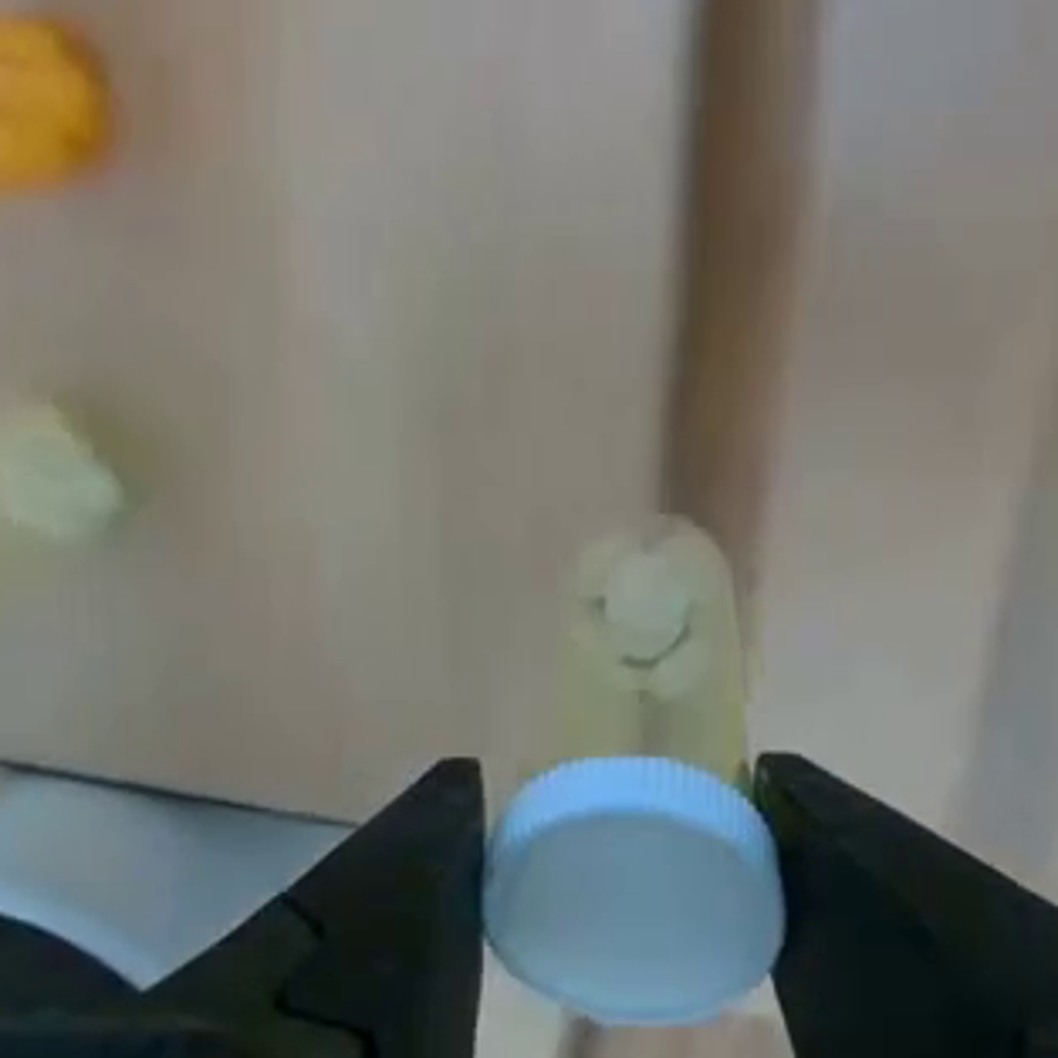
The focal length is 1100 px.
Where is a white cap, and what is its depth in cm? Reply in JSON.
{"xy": [633, 914], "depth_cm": 9.0}
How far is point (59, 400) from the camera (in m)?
0.18
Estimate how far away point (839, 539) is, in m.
0.20
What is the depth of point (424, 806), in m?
0.09
